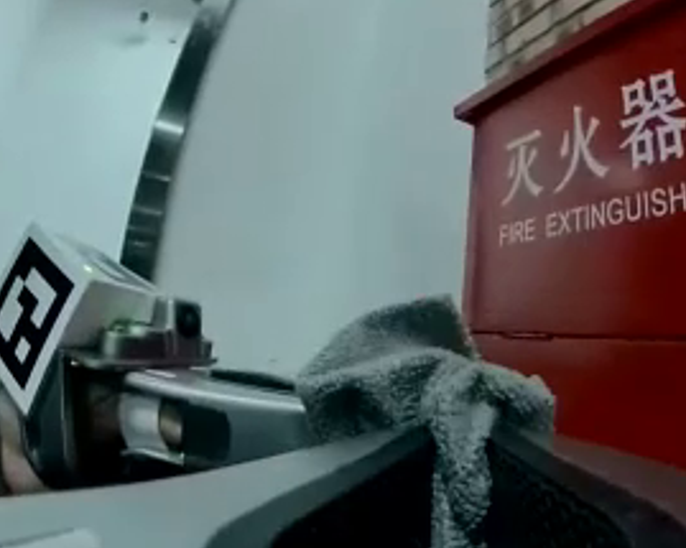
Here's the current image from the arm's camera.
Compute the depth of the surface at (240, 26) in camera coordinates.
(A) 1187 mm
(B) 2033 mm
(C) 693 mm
(C) 693 mm
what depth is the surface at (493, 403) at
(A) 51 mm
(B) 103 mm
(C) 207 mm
(B) 103 mm
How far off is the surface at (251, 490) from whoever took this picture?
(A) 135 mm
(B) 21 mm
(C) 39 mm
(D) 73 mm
(D) 73 mm
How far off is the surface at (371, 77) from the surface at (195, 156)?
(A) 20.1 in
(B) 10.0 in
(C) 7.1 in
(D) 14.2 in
(D) 14.2 in
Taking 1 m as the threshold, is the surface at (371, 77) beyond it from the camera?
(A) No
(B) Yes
(A) No
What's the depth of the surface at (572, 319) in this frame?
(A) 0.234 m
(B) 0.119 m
(A) 0.234 m
